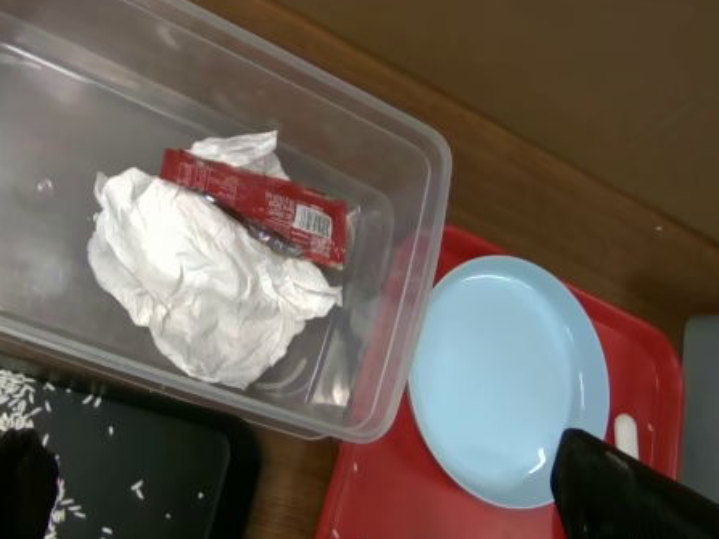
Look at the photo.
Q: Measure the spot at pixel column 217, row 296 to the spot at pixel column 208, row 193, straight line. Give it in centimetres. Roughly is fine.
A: approx. 6 centimetres
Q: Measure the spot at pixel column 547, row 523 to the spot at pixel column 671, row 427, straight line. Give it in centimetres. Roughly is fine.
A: approx. 15 centimetres
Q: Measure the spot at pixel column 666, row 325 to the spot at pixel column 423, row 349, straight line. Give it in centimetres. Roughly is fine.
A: approx. 27 centimetres
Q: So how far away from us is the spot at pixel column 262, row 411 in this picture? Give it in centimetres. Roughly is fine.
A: approx. 24 centimetres
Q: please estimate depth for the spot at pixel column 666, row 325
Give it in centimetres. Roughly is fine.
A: approx. 51 centimetres
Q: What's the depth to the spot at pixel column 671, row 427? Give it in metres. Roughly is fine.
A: approx. 0.47 metres
